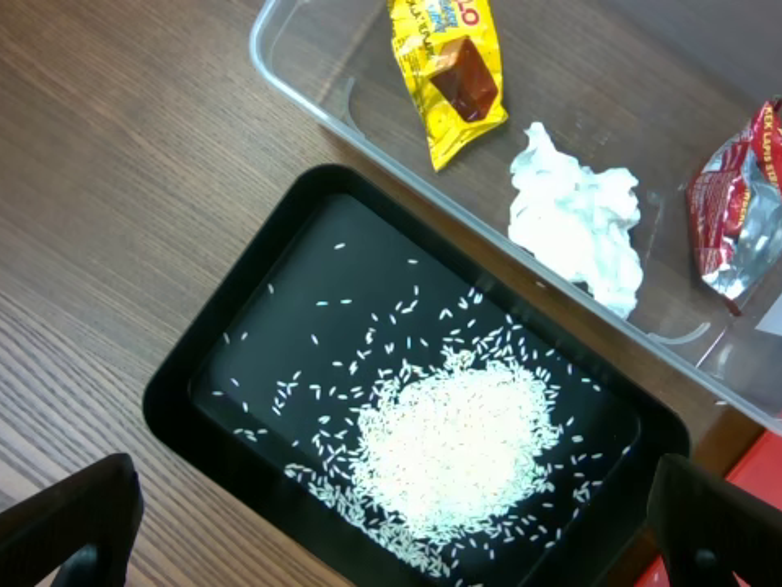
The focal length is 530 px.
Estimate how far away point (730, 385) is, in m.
0.314
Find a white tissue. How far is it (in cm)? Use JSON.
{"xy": [574, 206], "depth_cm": 29.6}
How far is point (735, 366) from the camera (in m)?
0.319
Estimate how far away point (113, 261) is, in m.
0.335
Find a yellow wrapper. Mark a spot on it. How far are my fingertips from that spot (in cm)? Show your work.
Where the fingertips would meet: at (395, 482), depth: about 9.5 cm
Yellow wrapper: at (434, 23), depth: about 27.1 cm
Ahead = object depth - fingertip depth = 27.1 - 9.5 = 17.6 cm
Right of the fingertips: about 1.8 cm
Down from the fingertips: about -17.3 cm
Total distance = sqrt(ahead^2 + right^2 + down^2) = sqrt(17.6^2 + 1.8^2 + (-17.3)^2) = 24.7 cm
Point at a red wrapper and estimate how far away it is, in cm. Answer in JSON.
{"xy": [745, 188], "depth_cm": 27.7}
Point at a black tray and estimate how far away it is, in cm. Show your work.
Position in the image: (241, 353)
Edges: (316, 555), (513, 293)
Size in the image = sqrt((513 - 316)^2 + (555 - 293)^2) = 328 px
Real size: about 20.3 cm
Distance = focal length * real size / size in the image = 530 * 20.3 / 328 = 32.8 cm
